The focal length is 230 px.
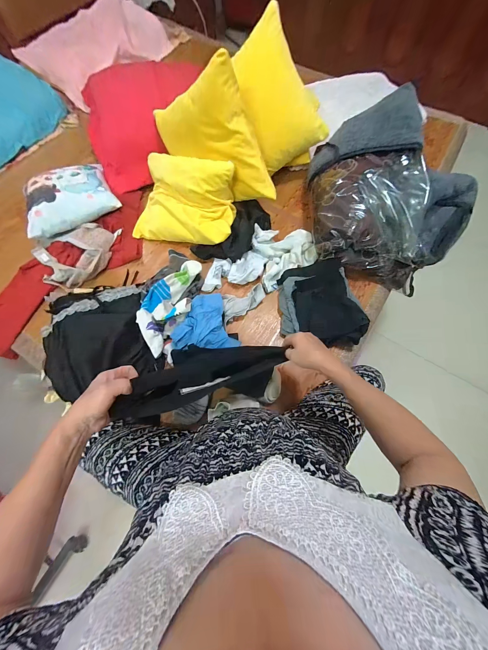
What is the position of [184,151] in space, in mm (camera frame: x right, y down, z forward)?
(-190, -553, 734)

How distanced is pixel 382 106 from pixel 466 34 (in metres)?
1.269

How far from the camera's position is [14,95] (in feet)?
2.993

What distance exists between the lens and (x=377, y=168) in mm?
635

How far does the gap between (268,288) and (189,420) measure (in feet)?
1.481

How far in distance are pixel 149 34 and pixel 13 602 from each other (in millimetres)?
1969

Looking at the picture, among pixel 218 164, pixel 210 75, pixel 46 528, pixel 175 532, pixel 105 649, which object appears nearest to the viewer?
pixel 105 649

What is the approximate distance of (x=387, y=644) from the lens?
0.453ft

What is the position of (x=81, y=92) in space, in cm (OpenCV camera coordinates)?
(-70.8, -101.2, 100.6)

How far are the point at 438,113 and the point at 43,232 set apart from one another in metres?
1.575

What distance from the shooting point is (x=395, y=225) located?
649 mm

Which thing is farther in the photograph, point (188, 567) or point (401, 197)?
point (401, 197)

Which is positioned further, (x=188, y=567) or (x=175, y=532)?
(x=175, y=532)

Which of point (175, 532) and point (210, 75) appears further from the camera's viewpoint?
point (210, 75)

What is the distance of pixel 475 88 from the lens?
1300 mm

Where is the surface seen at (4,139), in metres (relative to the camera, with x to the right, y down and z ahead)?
(-0.958, -0.742, 0.922)

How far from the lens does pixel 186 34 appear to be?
1225mm

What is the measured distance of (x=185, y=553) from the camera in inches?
7.46

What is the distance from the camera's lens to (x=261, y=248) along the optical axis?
0.782 meters

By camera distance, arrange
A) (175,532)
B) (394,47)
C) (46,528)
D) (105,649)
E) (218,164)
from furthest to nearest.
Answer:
(394,47) > (218,164) > (46,528) > (175,532) > (105,649)

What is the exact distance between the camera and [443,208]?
2.124 ft

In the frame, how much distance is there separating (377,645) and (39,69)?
1.877m

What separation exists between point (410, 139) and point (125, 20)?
1.445m
